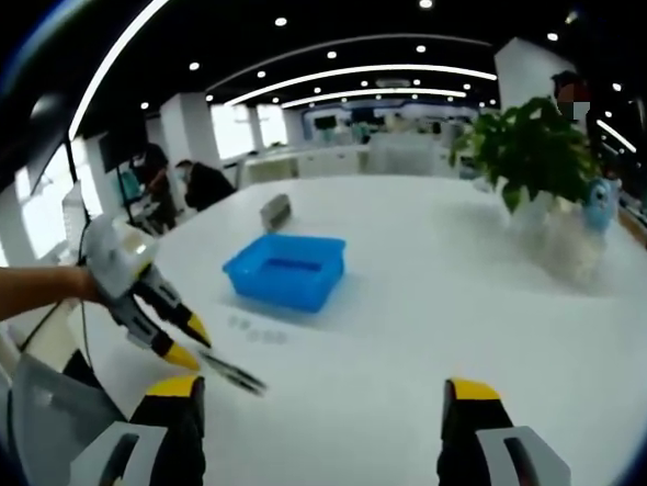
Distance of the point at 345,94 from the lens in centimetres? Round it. around 481 centimeters
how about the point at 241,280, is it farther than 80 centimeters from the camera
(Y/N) N
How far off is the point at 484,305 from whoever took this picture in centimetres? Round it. around 26 centimeters
